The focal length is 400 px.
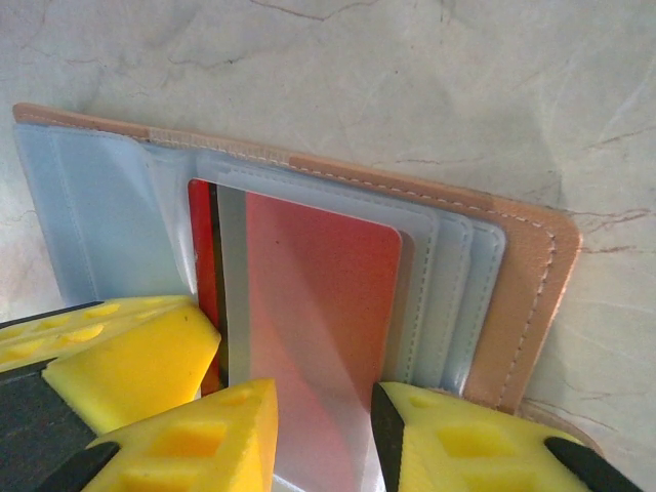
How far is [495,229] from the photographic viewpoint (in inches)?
2.80

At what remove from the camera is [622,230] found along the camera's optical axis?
6.4 cm

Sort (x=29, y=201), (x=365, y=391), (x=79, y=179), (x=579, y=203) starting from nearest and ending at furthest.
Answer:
(x=579, y=203) → (x=365, y=391) → (x=79, y=179) → (x=29, y=201)

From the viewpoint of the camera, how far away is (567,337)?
0.244 feet

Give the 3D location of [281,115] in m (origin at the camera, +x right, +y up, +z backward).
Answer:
(-0.009, 0.029, -0.089)

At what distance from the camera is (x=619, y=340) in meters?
0.070

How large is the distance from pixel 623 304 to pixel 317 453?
0.274ft

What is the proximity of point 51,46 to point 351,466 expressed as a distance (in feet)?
0.499

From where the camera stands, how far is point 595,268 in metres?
0.068

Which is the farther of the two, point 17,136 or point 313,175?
point 17,136

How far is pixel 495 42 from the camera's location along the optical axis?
64mm

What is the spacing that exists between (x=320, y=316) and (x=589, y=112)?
6.4 cm

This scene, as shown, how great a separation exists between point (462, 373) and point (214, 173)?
70 mm

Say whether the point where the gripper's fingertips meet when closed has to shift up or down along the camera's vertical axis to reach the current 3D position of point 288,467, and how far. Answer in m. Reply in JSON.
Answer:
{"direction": "down", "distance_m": 0.032}

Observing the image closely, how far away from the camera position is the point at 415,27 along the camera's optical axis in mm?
69

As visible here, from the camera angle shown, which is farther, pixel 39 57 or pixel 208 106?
pixel 39 57

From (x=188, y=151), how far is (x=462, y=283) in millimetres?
71

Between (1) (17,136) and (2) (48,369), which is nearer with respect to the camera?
(2) (48,369)

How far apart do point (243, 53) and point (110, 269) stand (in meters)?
0.082

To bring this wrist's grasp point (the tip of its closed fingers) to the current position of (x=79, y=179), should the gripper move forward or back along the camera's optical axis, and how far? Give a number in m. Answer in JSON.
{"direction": "forward", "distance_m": 0.024}

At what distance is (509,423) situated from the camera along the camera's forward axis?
0.067 meters

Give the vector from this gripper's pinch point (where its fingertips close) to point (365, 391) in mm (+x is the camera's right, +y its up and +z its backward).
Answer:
(9, 1, -3)

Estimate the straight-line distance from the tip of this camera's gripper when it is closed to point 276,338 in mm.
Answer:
20

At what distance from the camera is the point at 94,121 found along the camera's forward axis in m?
0.120

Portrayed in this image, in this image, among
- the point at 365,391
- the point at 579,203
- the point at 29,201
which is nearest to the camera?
the point at 579,203

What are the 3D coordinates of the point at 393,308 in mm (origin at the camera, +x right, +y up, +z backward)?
(15, -13, -84)

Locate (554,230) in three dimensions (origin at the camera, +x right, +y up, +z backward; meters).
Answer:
(0.040, 0.003, -0.069)
